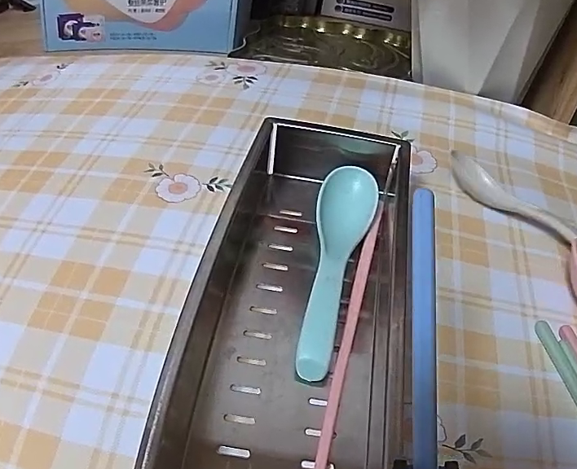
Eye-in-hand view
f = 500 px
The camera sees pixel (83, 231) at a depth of 0.304 m.
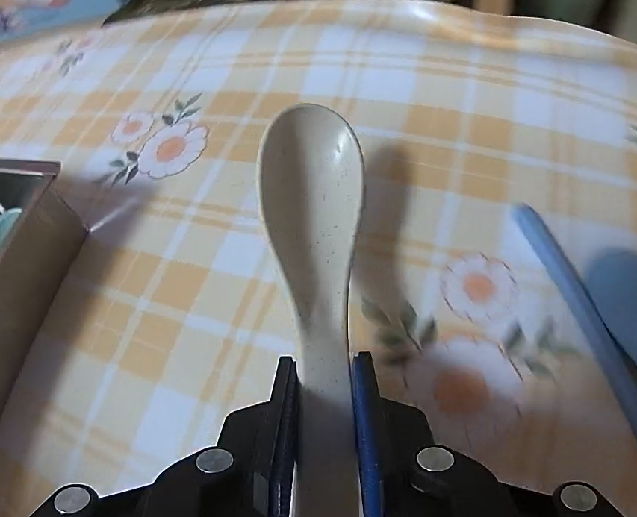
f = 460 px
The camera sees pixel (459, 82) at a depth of 0.205 m.
